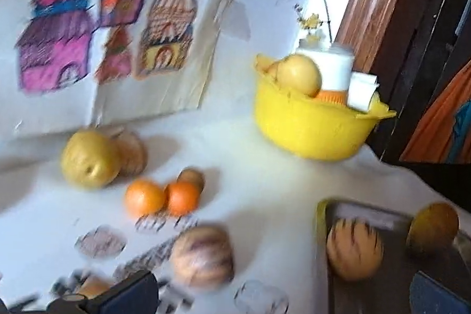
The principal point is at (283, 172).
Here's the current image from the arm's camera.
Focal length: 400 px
### Give me the signed offset of the yellow pear from the camera along each of the axes x right, y down, z forward, in metres.
(-0.165, -0.016, 0.308)

